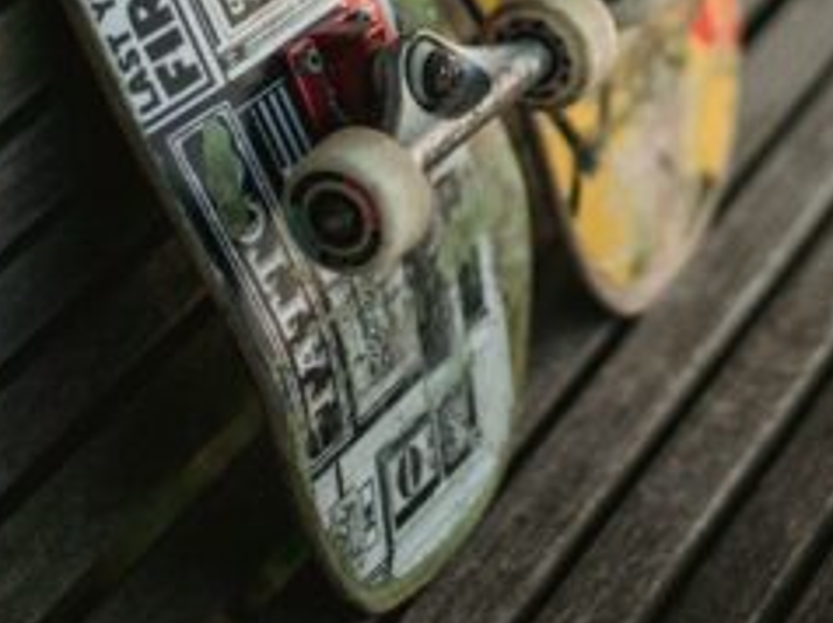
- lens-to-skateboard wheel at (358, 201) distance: 85.4 cm
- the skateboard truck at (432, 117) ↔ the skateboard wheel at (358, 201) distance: 8.5 cm
